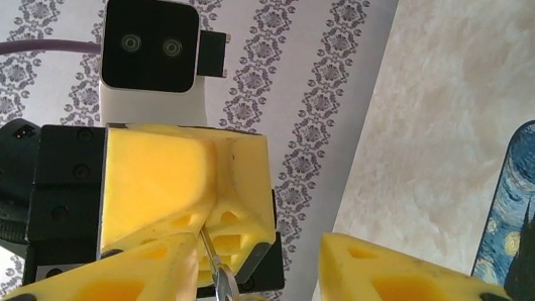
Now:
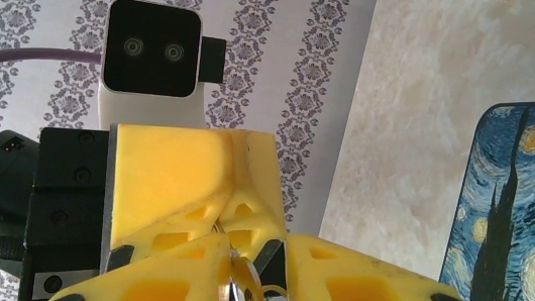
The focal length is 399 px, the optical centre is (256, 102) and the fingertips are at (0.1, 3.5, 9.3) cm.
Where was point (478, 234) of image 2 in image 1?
[510, 248]
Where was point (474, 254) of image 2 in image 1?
[505, 267]
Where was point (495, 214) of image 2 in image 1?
[528, 229]
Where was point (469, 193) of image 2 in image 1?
[501, 207]
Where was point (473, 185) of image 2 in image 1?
[505, 199]
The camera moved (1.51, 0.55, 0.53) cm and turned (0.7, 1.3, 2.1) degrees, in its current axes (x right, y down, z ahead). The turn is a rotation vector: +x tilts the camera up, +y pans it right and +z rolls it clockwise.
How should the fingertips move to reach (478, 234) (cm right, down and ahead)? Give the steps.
Same point in image 1: (510, 248)
Lens distortion: small
With the camera's turn undone = (510, 248) rotated by (-0.7, -1.3, -2.1) degrees = (504, 242)
Parallax in x = 504 - 478 = 26 px
Pixels from centre = 504 - 256 = 248 px
Depth = (focal length × move right - pixels from centre × move ahead) / parallax = (399 × 1.51 - 248 × 0.53) / 26 = (602.49 - 131.44) / 26 = 471.05 / 26 = 18.1 cm
Right of the camera ≈ 10.2 cm
Down from the camera ≈ 6.1 cm
Offset = (right, down, depth) - fingertips = (10.2, 6.1, 18.1) - (0.1, 3.5, 9.3) = (10.1, 2.6, 8.8) cm
Would closing now pinch that exact spot? no
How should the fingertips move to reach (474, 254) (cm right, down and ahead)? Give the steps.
Same point in image 1: (505, 267)
Lens distortion: small
With the camera's turn undone = (505, 267) rotated by (-0.7, -1.3, -2.1) degrees = (500, 261)
Parallax in x = 500 - 474 = 26 px
Pixels from centre = 500 - 256 = 244 px
Depth = (focal length × move right - pixels from centre × move ahead) / parallax = (399 × 1.51 - 244 × 0.53) / 26 = (602.49 - 129.32) / 26 = 473.17 / 26 = 18.2 cm
Right of the camera ≈ 10.1 cm
Down from the camera ≈ 7.0 cm
Offset = (right, down, depth) - fingertips = (10.1, 7.0, 18.2) - (0.1, 3.5, 9.3) = (10.0, 3.5, 8.9) cm
Would closing now pinch that exact spot? no
